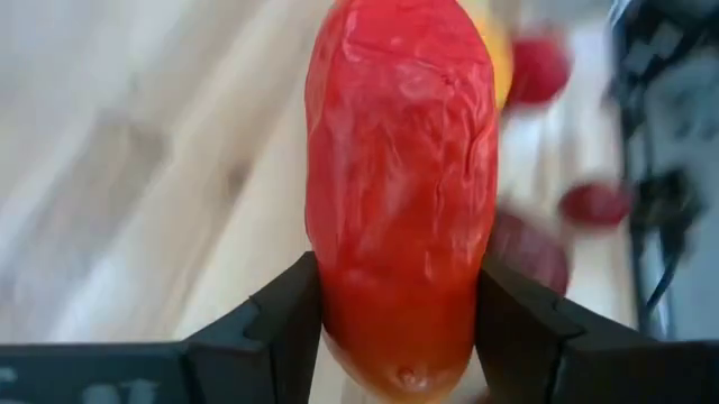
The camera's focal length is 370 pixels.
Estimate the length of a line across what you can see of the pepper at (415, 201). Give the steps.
Real size ≈ 4.7 cm
Edge pixels: (306, 201), (493, 201)
Apparent size = 493 - 306 = 187 px
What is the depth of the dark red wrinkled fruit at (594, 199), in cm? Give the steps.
Real size ≈ 3.4 cm
Edge pixels: (594, 183), (594, 227)
Apparent size = 227 - 183 = 44 px
Depth = focal length · real size / apparent size = 370 · 3.4 / 44 = 28.6 cm
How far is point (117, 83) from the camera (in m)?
0.201
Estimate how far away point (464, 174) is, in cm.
8.3
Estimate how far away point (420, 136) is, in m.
0.081
